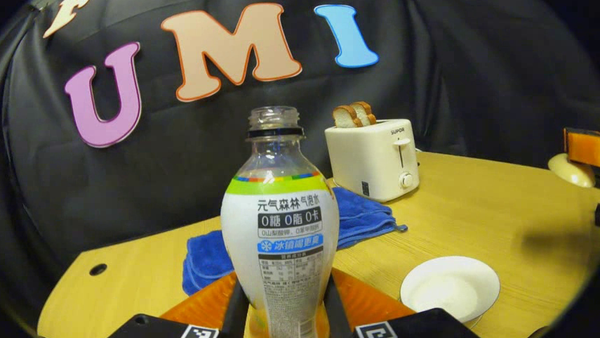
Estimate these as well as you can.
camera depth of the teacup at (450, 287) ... 13 cm.
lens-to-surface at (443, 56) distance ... 69 cm.
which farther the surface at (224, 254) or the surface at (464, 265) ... The surface at (224, 254).
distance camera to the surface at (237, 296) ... 9 cm.
